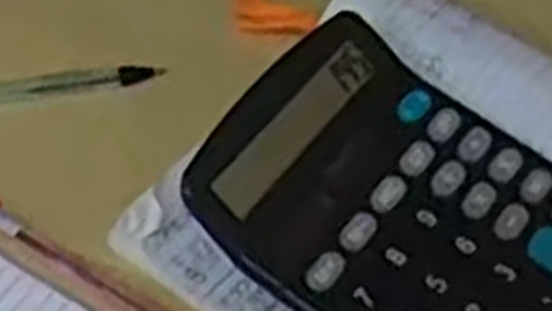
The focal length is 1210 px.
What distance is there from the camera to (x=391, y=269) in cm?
43.8

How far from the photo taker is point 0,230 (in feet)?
1.491

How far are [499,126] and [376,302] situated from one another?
10.5 centimetres

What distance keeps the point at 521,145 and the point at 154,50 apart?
16.2 centimetres

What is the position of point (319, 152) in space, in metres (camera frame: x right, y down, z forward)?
(0.016, -0.001, 0.452)

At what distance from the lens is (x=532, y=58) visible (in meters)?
0.497

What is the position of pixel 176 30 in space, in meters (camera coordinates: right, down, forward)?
(-0.044, -0.056, 0.537)

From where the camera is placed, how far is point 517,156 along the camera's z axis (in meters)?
0.472

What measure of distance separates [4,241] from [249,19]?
0.511ft

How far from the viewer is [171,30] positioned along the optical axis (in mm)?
536

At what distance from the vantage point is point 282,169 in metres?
0.440

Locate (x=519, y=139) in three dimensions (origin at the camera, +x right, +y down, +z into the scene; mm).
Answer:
(97, -6, 488)

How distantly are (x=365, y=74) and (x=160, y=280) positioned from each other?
0.375 feet

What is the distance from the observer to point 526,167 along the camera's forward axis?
47.4 cm

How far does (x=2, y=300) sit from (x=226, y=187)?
3.60 inches

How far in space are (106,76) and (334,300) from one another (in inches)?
5.84

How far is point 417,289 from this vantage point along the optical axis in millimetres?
436

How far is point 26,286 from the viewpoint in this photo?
0.444 m
